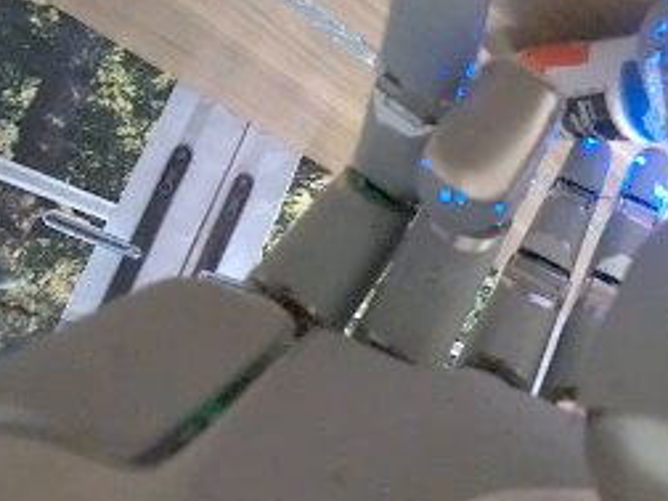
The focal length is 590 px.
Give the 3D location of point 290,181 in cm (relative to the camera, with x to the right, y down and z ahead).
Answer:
(-3.1, -5.5, 54.2)

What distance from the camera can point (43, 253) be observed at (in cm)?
48.9

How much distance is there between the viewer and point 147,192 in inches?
19.96

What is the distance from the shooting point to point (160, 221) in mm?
511

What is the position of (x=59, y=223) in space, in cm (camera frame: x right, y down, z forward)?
(-17.6, -1.8, 49.0)

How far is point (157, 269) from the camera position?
51.2cm

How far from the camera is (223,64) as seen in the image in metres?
0.406

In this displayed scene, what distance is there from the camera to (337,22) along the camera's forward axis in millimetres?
271

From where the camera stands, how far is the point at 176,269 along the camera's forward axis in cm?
51.6

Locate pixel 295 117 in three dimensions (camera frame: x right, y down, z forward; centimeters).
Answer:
(-2.2, -8.6, 44.0)

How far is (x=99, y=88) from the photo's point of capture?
0.493 metres

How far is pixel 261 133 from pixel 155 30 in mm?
134

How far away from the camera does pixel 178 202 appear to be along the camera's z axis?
1.686 feet
